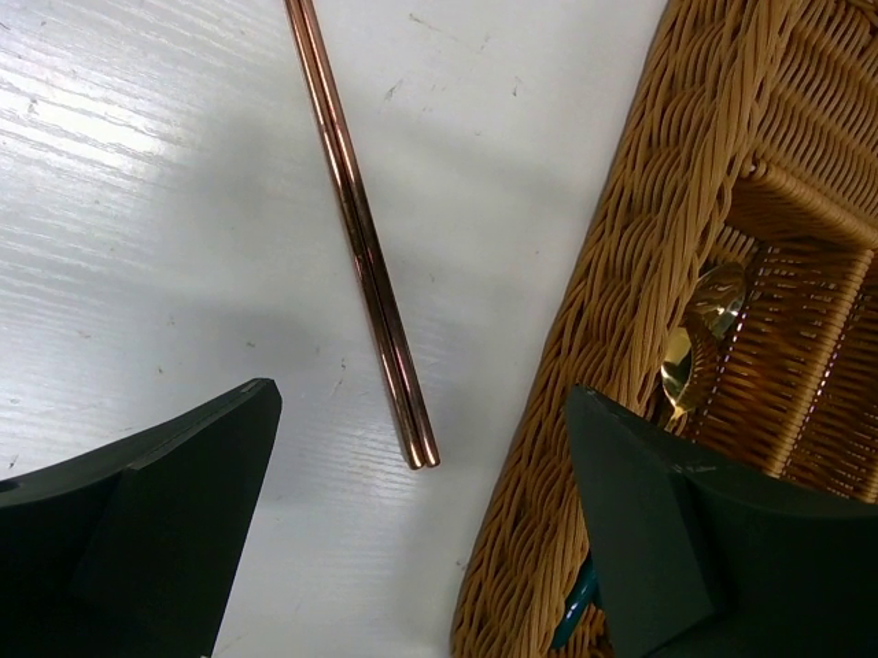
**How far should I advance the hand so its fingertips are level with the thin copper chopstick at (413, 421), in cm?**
~3.3 centimetres.

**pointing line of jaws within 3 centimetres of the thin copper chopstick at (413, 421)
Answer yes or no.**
No.

